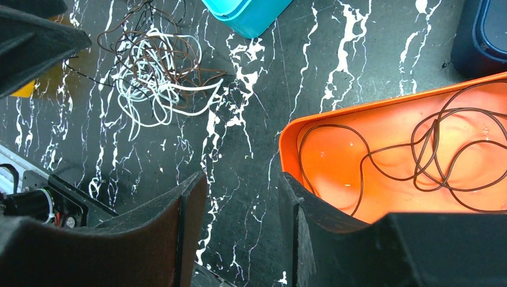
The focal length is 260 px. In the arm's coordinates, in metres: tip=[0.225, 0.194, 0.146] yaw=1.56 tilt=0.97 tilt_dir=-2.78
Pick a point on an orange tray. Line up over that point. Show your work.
Orange tray: at (384, 119)
Going straight down, the gripper lands at: (303, 163)
Offset right in the picture ~ 0.075 m
Offset up in the picture ~ 0.041 m
Picture right, in the arm's axes = (cos(yaw), sin(yaw)) = (cos(1.56), sin(1.56)) = (0.011, 1.000)
Picture up, in the arm's axes = (-sin(yaw), cos(yaw)) = (-1.000, 0.011)
Move = offset right * picture right + offset up * picture up = 0.075 * (0.011, 1.000) + 0.041 * (-1.000, 0.011) = (-0.040, 0.075) m
Target = tip + move = (0.225, 0.194) + (-0.040, 0.075) = (0.185, 0.269) m
Distance to move = sqrt((-0.040)**2 + 0.075**2) = 0.085 m
Lined up before moving (within 0.02 m)? 0.085 >= 0.02, so no
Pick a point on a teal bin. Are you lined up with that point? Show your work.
Teal bin: at (249, 15)
Going straight down, the gripper lands at: (303, 163)
Offset right in the picture ~ -0.041 m
Offset up in the picture ~ 0.143 m
Picture right, in the arm's axes = (cos(yaw), sin(yaw)) = (cos(1.56), sin(1.56)) = (0.011, 1.000)
Picture up, in the arm's axes = (-sin(yaw), cos(yaw)) = (-1.000, 0.011)
Move = offset right * picture right + offset up * picture up = -0.041 * (0.011, 1.000) + 0.143 * (-1.000, 0.011) = (-0.143, -0.039) m
Target = tip + move = (0.225, 0.194) + (-0.143, -0.039) = (0.082, 0.155) m
Distance to move = sqrt((-0.143)**2 + (-0.039)**2) = 0.148 m
Lined up (within 0.02 m)? 0.148 >= 0.02, so no
